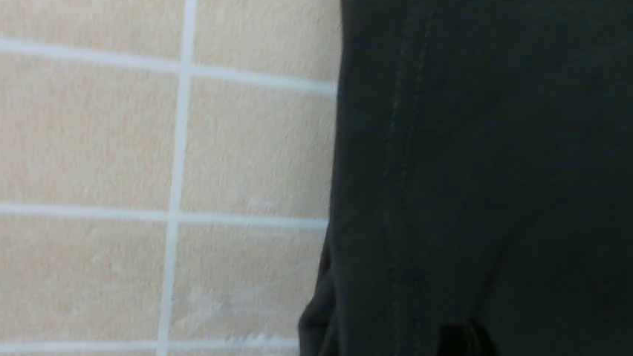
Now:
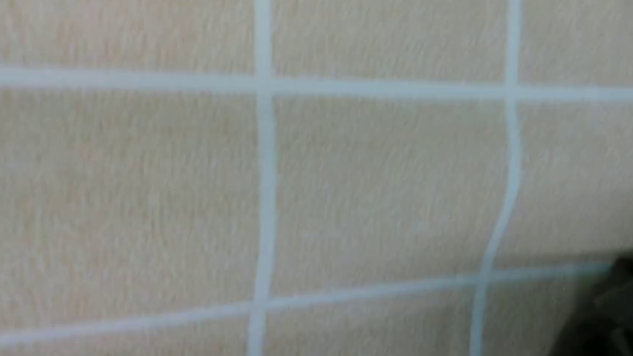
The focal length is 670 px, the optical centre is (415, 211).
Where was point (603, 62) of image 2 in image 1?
out of view
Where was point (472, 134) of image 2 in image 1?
out of view
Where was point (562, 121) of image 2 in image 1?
out of view
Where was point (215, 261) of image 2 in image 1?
out of view
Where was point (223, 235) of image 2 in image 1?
out of view
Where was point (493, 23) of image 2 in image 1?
out of view
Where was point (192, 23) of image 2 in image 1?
out of view
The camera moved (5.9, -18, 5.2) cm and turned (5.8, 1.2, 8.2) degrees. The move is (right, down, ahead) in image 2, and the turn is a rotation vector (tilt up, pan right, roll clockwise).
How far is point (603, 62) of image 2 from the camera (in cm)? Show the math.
In image 1: out of view, so can't triangulate
Depth by eye ≈ 13.5 cm
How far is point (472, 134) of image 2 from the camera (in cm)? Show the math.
In image 1: out of view, so can't triangulate
Depth by eye ≈ 12.8 cm
